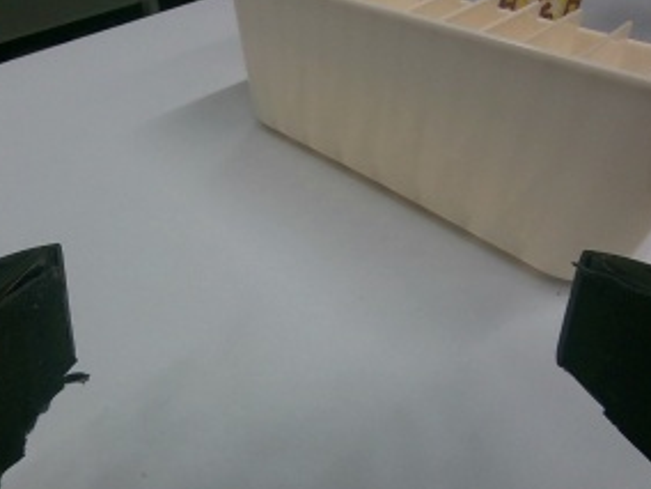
Input: Tell me the distance between the camera and pixel (67, 148). (Unit: centimeters) No need to be exact. Answer in a sentence.
Output: Pixel (67, 148) sits about 29 cm away.
Input: which is deeper pixel (340, 210) or pixel (404, 37)
Answer in a sentence.
Output: I'd go with pixel (340, 210).
Input: Pixel (331, 104) vs pixel (65, 5): is the first one farther from the camera?
Output: no
Input: Pixel (340, 106) is how far from the camera, in centimeters? No need to be exact. Answer in a sentence.
Output: Its depth is about 25 cm.
